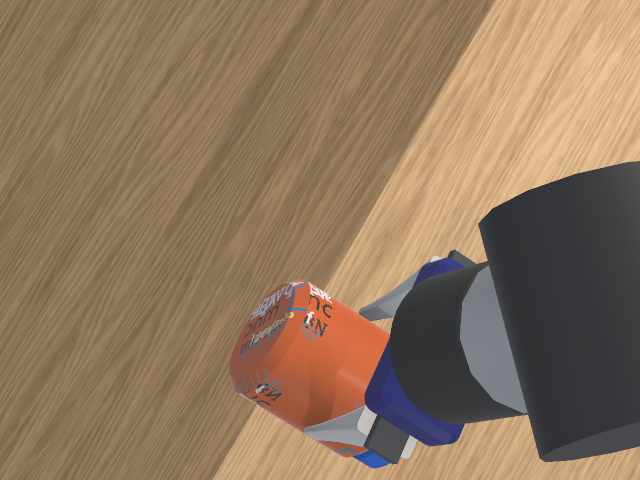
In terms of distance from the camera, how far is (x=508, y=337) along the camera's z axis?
0.825 m

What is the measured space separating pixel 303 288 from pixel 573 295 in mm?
273

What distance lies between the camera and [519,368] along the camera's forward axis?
81.8 centimetres

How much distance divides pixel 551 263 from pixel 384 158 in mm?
1561

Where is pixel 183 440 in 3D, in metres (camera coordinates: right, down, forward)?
(-0.161, 0.237, 2.271)

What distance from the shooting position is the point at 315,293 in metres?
1.034

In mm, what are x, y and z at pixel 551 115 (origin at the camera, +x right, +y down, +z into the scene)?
(174, -94, 1445)

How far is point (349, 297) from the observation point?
55.69 inches

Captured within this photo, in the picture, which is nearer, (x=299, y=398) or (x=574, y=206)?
(x=574, y=206)

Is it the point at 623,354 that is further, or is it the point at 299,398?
the point at 299,398

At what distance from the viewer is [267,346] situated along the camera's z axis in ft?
3.358

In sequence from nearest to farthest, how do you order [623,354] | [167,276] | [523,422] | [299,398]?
[623,354] → [299,398] → [523,422] → [167,276]

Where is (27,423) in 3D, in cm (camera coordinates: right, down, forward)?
(-34.7, 21.8, 228.0)

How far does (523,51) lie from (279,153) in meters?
0.920

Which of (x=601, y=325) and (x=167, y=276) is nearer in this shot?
(x=601, y=325)

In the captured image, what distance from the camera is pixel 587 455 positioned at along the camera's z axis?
0.847m

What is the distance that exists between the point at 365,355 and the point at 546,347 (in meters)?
0.247

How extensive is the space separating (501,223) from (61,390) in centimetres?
153.6

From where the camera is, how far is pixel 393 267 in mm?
1419

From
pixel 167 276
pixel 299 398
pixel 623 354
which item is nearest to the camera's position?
pixel 623 354

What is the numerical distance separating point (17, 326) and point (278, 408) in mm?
1320

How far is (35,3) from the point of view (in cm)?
240.9

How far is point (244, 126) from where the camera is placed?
2.364m
